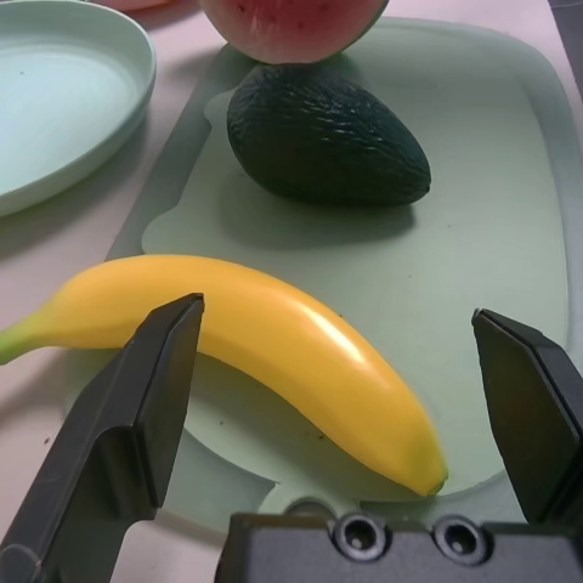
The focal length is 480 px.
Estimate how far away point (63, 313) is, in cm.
17.4
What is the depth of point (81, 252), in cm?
23.0
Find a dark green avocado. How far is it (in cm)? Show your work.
Pixel: (313, 136)
Edges: (228, 134), (411, 134)
Apparent size = 411 − 228 = 183 px
Real size ≈ 8.3 cm
Distance = focal length × real size / apparent size = 480 × 8.3 / 183 = 21.8 cm
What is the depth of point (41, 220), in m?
0.244
